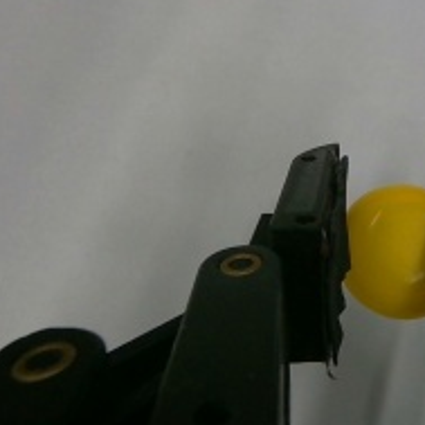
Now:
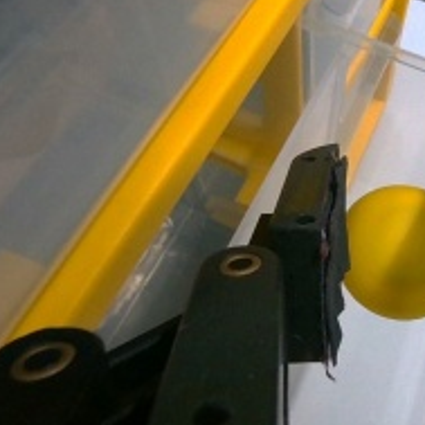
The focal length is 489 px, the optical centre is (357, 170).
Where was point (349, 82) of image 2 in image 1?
out of view
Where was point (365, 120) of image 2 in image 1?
out of view
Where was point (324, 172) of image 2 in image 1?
on the gripper
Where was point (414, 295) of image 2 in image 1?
moved
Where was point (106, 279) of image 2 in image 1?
out of view
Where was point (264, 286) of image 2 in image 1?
on the gripper
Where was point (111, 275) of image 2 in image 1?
out of view
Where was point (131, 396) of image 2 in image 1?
on the gripper
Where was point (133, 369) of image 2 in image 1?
on the gripper
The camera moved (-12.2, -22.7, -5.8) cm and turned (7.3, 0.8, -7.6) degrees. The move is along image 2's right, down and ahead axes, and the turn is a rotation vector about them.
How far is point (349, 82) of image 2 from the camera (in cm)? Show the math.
Match in image 1: out of view, so can't triangulate
Estimated depth ~ 14.7 cm
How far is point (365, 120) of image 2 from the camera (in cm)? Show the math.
Match in image 1: out of view, so can't triangulate
Estimated depth ~ 16.1 cm
